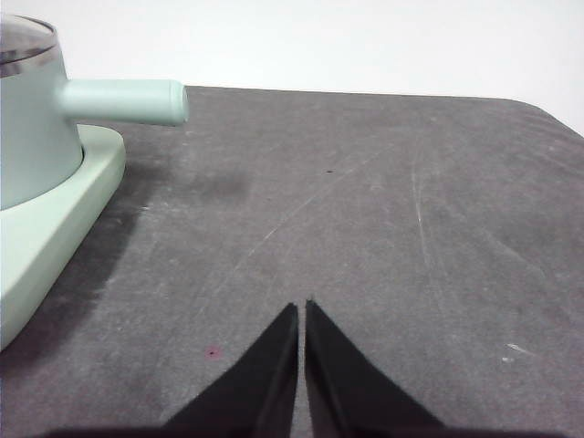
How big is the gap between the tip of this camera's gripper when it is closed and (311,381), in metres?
0.021

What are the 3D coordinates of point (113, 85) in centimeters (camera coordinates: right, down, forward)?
(-12.6, -9.0, 28.1)

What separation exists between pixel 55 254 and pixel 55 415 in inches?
3.58

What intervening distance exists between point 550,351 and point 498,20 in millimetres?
565

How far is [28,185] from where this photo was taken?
0.879 ft

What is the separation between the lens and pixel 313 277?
1.011ft

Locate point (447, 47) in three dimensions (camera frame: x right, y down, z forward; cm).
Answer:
(23.8, -27.3, 66.4)

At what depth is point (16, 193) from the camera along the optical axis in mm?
263

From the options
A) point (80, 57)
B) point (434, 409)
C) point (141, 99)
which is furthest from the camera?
point (80, 57)

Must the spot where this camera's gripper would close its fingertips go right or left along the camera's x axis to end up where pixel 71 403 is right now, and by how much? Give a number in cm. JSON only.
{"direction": "left", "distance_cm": 12.0}

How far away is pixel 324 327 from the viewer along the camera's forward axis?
0.103m

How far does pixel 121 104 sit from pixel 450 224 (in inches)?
11.40

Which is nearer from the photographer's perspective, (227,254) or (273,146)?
(227,254)

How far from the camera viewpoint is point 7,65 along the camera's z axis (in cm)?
23.6

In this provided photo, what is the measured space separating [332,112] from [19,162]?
43.5 cm

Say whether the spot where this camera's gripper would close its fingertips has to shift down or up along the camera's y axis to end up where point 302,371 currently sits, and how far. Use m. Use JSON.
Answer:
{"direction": "down", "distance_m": 0.061}

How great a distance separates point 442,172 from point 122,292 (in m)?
0.351

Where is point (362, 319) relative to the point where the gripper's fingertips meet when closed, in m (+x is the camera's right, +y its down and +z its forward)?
(0.041, 0.039, 0.153)

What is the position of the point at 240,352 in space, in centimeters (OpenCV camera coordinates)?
(-3.6, 8.2, 24.9)

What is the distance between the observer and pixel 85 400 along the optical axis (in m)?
0.218

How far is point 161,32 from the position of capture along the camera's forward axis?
25.17 inches

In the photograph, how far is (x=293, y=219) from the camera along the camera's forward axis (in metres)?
0.371

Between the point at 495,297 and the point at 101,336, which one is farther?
the point at 495,297

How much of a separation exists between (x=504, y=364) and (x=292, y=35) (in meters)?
0.563

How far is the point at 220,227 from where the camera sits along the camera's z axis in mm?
353

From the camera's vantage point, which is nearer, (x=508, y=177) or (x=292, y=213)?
(x=292, y=213)

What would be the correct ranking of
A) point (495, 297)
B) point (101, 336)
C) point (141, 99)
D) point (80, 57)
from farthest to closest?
point (80, 57) → point (495, 297) → point (141, 99) → point (101, 336)
